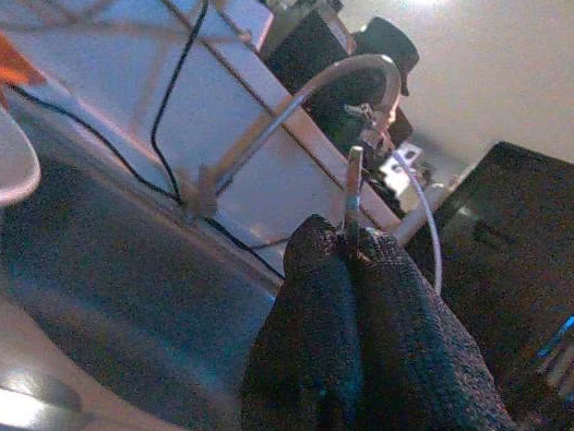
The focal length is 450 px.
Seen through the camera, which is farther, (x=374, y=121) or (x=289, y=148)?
(x=289, y=148)

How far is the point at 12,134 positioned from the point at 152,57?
394 millimetres

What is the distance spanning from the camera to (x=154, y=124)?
581 millimetres

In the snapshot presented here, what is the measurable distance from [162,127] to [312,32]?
0.307 metres

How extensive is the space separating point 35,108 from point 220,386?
1.430 ft

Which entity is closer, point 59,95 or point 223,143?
point 59,95

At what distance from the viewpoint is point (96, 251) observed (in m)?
0.527

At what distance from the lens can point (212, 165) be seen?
627 mm

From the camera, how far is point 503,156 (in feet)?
2.461

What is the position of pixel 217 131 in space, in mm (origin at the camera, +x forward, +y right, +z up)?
(620, -98, 117)

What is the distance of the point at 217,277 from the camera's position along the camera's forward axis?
0.625 m

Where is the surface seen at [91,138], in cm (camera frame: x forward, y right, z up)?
(54.7, -24.0, 9.4)

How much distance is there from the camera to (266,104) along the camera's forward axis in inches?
24.21

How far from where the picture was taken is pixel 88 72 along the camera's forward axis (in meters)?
0.531

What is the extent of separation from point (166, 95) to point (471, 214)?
1.658 ft

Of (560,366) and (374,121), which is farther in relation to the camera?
(560,366)

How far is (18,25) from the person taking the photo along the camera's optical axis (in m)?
0.480
